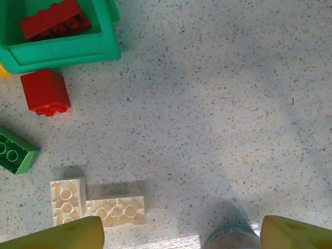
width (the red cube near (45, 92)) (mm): 42
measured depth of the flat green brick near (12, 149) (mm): 254
